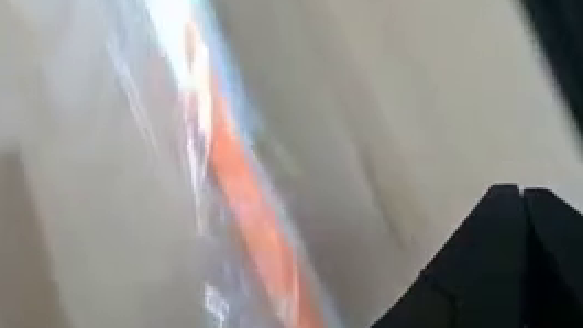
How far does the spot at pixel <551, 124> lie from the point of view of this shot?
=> 6.1 in
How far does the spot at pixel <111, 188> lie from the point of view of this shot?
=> 4.8 in
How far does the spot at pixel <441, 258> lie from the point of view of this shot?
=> 3.1 in
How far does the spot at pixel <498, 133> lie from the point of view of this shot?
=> 5.9 in
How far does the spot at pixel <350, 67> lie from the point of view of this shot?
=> 5.5 in
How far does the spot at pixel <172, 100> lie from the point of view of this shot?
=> 5.1 in
